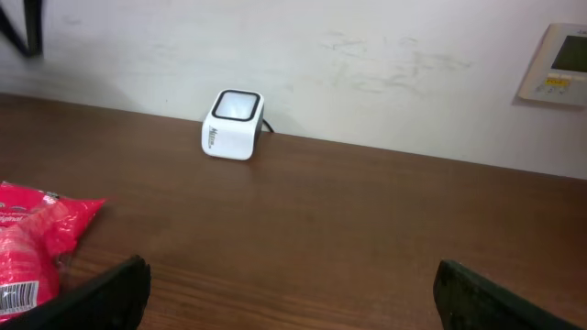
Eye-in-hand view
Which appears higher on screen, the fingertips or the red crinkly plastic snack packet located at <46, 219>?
The red crinkly plastic snack packet located at <46, 219>
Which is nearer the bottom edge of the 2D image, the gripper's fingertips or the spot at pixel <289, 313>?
The spot at pixel <289, 313>
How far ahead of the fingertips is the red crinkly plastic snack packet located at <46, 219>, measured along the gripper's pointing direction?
Approximately 6.4 inches
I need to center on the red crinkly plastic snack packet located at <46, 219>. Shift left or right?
Left
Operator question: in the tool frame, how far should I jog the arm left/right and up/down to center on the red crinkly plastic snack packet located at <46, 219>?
Left by 9.3 inches, then down by 3.7 inches
